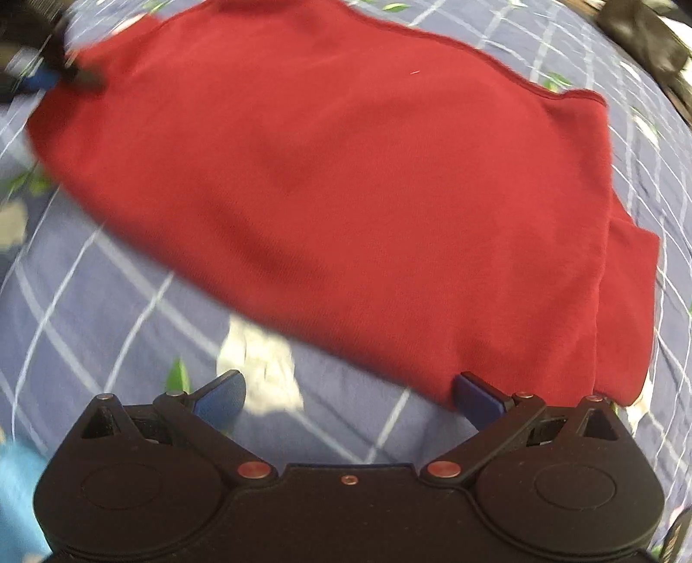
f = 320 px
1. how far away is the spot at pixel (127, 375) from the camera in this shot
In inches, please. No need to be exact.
Approx. 5 in
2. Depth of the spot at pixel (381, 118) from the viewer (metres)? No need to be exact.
Approx. 0.16 m
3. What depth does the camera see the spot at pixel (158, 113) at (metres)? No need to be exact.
Approx. 0.16 m
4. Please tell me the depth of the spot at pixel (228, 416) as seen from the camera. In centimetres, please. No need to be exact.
Approx. 11 cm
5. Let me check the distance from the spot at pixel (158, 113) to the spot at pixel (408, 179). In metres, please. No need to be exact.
Approx. 0.17 m
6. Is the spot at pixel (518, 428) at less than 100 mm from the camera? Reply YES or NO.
YES
